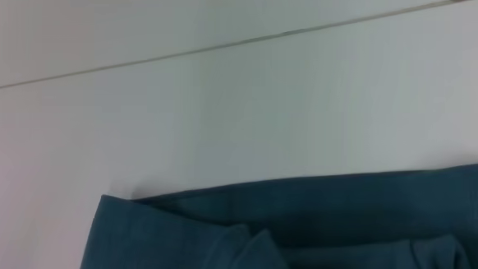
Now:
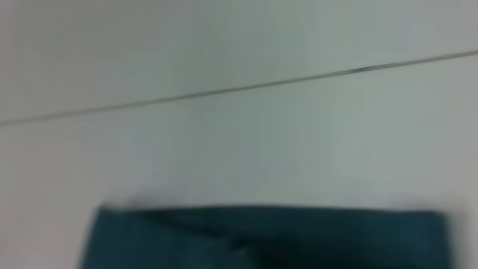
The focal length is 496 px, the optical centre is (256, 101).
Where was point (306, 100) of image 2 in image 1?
[402, 36]
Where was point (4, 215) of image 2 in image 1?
[62, 168]
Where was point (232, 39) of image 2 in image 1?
out of view
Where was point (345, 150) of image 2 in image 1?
[455, 90]
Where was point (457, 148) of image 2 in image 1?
out of view
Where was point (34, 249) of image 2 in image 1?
[97, 203]
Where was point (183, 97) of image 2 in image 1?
[253, 39]
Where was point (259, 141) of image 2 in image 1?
[347, 84]
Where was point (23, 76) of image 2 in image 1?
[73, 25]
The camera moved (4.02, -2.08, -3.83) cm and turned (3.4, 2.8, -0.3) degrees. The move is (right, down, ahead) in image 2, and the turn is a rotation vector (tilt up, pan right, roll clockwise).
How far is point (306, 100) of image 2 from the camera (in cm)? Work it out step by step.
Match in image 1: (402, 36)
Lens distortion: small
Corrected for the turn = (402, 36) rotated by (-3.4, -2.8, 0.3) degrees = (375, 67)
Disparity in x = 375 - 306 = 69 px
Pixels from centre = 375 - 256 = 119 px
Depth = (focal length * move right - pixels from centre * move ahead) / disparity = (496 * 4.02 - 119 * (-3.83)) / 69 = (1993.92 - (-455.77)) / 69 = 2449.69 / 69 = 35.5 cm
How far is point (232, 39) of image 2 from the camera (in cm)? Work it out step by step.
Match in image 1: out of view, so can't triangulate
Depth ≈ 42.4 cm
